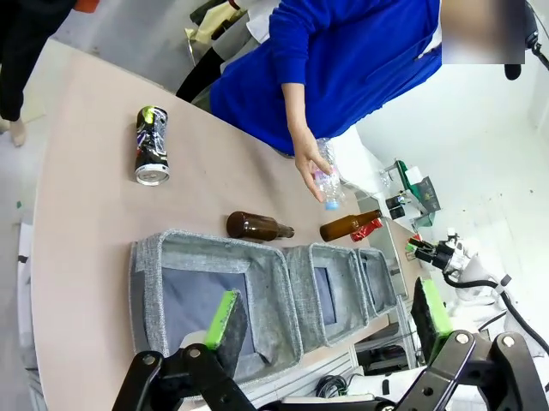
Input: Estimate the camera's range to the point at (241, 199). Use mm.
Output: Around 683 mm
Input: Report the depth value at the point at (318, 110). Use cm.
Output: Around 81.4 cm
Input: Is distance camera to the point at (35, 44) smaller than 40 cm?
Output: No
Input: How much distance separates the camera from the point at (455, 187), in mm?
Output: Around 3282 mm
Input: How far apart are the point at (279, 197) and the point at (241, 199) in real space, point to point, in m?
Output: Around 0.160 m
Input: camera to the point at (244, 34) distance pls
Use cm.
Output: Around 137.1 cm
